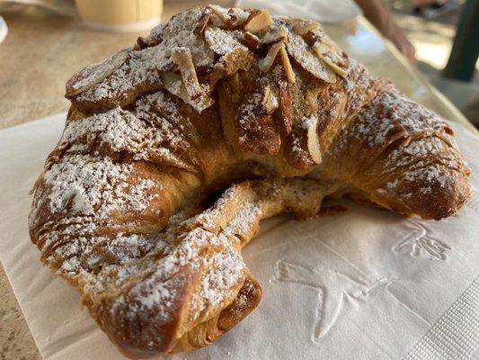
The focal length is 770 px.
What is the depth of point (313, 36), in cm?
26.0
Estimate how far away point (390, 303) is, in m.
0.243
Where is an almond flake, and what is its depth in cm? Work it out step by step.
Pixel: (95, 73)
Opposite edges: (66, 91), (129, 51)
Apparent size = sqrt((129 - 66)^2 + (91 - 51)^2) = 75 px
Actual size: about 2.5 cm
Depth = focal length * actual size / apparent size = 770 * 2.5 / 75 = 25.7 cm
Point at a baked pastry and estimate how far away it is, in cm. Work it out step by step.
Pixel: (219, 167)
Opposite edges: (39, 247), (399, 92)
Apparent size = sqrt((399 - 39)^2 + (247 - 92)^2) = 392 px
Actual size: about 12.6 cm
Depth = focal length * actual size / apparent size = 770 * 12.6 / 392 = 24.8 cm
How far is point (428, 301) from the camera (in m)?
0.244
